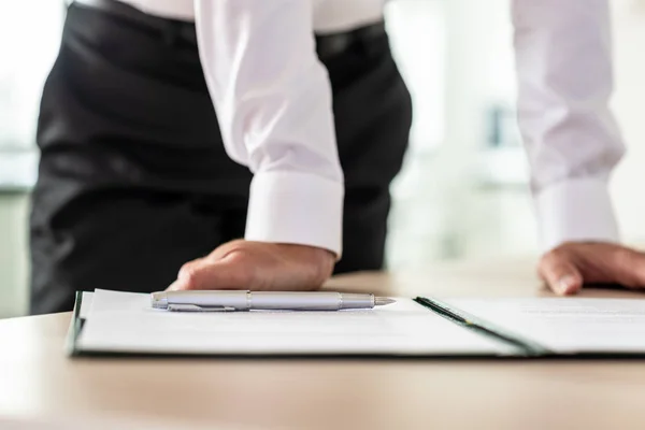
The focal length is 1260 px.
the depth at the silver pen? It's about 73.1 cm away.
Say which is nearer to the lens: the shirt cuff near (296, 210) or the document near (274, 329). The document is closer.
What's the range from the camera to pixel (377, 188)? Depth: 118.1 cm.
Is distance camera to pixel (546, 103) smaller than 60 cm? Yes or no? No.
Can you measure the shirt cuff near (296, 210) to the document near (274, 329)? Approximately 25.1 cm.
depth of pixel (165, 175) It's about 107.0 cm away.
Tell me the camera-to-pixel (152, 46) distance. Roughly 105.3 cm.
